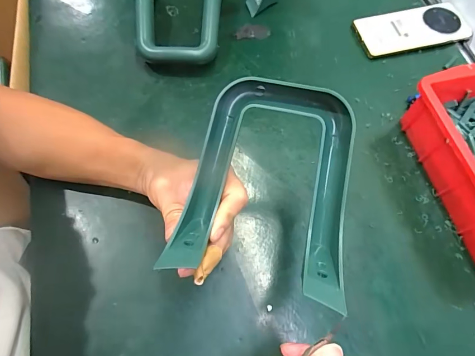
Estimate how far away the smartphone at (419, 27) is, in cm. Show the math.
Opposite edges: (360, 40), (464, 19)
Real span across the view ≈ 16.1 cm
Span in the image = √((464 − 360)² + (40 − 19)²) = 106 px
Focal length ≈ 320 px
Depth = focal length × real span / span in the image = 320 × 16.1 / 106 = 48.6 cm
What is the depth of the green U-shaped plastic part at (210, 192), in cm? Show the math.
Opposite edges: (245, 77), (198, 267)
Real span across the view ≈ 15.3 cm
Span in the image = √((245 − 198)² + (267 − 77)²) = 196 px
Depth = focal length × real span / span in the image = 320 × 15.3 / 196 = 25.0 cm
